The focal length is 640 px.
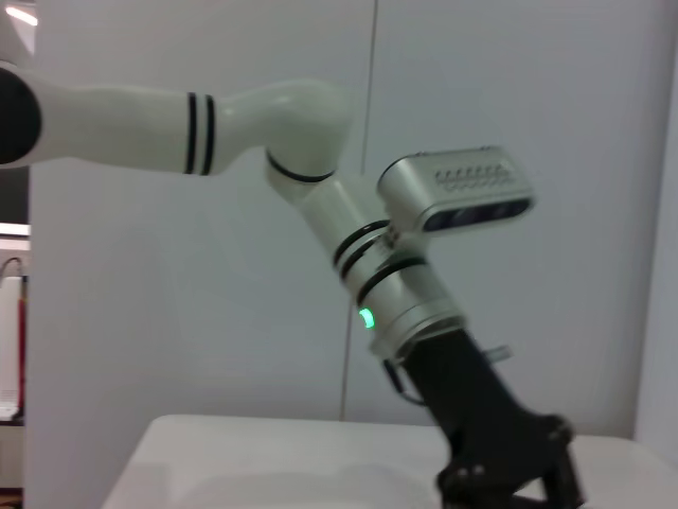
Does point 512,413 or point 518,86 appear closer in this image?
point 512,413

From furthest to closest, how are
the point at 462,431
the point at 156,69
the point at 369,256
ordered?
the point at 156,69, the point at 369,256, the point at 462,431

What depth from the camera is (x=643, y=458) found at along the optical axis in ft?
2.38

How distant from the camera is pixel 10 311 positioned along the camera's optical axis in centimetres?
206.9

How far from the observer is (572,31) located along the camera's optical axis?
0.76 m

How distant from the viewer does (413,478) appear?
64.3cm

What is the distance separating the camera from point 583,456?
2.362 ft

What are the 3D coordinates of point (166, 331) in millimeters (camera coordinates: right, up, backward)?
(-220, -91, -788)

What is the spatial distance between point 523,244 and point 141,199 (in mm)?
466

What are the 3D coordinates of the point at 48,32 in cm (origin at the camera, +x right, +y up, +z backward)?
(-33.8, 25.5, -73.5)

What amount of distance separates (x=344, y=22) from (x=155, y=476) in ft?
1.73

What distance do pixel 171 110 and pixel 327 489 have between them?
379 mm

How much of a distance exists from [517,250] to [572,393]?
0.20 metres

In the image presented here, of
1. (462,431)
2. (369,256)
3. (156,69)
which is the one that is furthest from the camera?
(156,69)

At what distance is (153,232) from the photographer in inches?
30.39

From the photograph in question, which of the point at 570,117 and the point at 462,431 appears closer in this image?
the point at 462,431

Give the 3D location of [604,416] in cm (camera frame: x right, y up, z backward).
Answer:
(32.6, -20.1, -81.8)

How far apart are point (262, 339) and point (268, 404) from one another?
83mm

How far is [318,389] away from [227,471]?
20.7cm

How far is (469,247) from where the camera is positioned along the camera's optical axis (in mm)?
792

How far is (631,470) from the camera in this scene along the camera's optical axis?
27.30 inches

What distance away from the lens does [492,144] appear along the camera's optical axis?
776 millimetres

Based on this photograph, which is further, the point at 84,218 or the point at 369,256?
the point at 84,218
